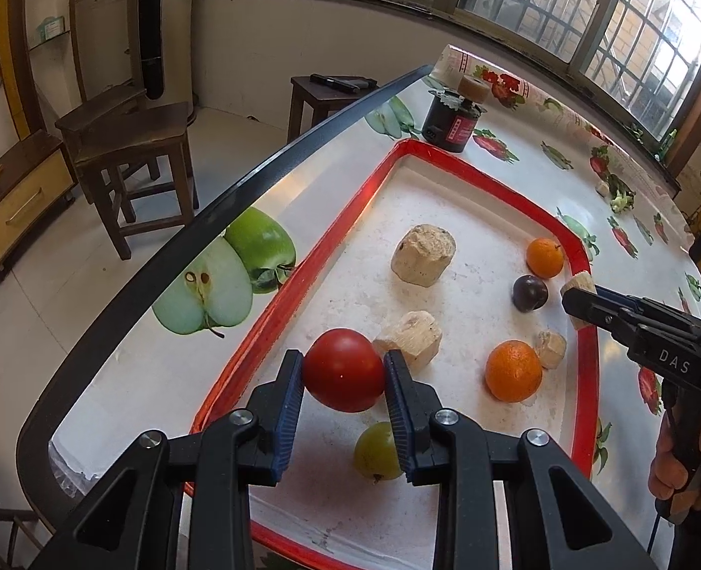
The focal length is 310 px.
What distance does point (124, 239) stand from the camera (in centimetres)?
91.3

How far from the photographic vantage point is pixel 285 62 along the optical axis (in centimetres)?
128.5

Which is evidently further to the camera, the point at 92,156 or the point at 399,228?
the point at 92,156

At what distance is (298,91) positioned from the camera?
3.330 ft

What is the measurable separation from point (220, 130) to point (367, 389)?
74.23 inches

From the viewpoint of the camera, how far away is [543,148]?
449mm

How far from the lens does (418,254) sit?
18.1cm

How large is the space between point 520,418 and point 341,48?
1.558 meters

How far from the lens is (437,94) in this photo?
0.972ft

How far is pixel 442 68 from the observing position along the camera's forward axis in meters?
0.466

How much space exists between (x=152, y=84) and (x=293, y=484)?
1.870 meters

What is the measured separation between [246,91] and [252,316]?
6.111ft

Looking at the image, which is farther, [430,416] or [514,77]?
[514,77]

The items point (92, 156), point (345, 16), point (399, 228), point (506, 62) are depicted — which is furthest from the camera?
point (345, 16)

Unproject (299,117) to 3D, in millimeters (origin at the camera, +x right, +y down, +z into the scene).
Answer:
(-216, -723, 1181)

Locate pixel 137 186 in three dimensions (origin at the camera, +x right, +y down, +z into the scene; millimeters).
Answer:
(-997, -460, 1146)

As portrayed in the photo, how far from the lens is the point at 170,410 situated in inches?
4.64

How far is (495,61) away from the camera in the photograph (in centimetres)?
93.6

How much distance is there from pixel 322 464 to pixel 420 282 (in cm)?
12.4

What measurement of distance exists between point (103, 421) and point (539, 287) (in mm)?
275

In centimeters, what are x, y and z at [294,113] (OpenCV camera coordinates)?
(-23.5, -72.9, 115.8)

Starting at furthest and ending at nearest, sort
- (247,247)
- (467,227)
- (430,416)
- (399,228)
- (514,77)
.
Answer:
(514,77), (467,227), (399,228), (247,247), (430,416)

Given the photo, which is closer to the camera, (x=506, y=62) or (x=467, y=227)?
(x=467, y=227)
